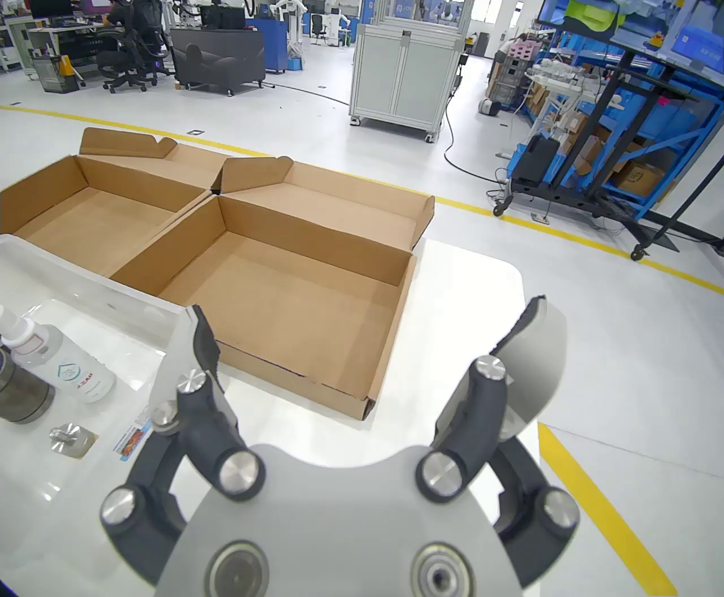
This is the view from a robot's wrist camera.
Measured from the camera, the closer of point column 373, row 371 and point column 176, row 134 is point column 373, row 371.
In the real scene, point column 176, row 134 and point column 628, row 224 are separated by 3.41m, point to point.
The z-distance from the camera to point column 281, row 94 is 3.04m.
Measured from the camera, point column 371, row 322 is 0.37m away.
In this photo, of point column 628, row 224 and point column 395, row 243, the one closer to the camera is point column 395, row 243.
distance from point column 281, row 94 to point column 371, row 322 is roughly 3.62m
